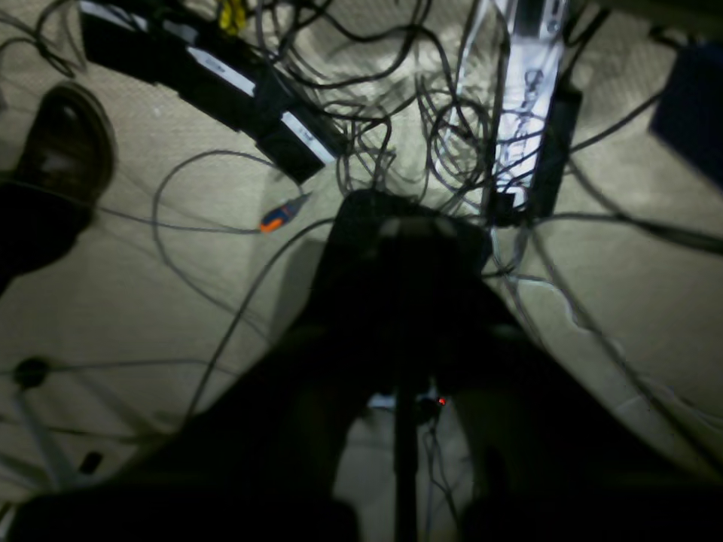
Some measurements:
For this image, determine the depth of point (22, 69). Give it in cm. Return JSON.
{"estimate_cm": 54.4}
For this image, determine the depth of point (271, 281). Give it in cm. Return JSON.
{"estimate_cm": 64.3}
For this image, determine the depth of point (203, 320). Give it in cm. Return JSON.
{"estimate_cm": 71.6}
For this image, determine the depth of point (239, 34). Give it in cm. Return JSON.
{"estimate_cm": 46.1}
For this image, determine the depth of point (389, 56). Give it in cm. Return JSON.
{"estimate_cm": 44.0}
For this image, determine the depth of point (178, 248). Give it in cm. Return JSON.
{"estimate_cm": 65.0}
